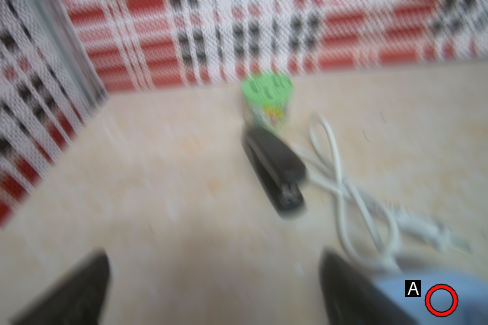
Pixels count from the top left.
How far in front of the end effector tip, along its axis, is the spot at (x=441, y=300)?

Around 0.5 in forward.

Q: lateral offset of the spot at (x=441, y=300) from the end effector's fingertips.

It's 5.5 in right.

